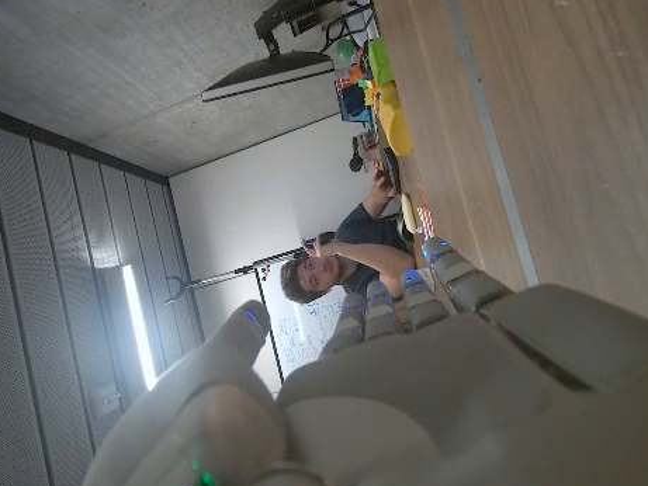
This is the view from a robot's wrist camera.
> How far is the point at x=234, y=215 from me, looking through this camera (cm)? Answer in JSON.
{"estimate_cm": 241.9}
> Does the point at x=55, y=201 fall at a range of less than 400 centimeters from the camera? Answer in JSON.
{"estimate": true}
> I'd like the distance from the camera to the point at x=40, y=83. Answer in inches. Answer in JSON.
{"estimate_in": 50.0}
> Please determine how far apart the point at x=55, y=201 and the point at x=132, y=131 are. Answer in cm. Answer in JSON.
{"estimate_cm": 54.9}
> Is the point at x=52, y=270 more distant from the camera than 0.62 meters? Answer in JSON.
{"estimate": true}
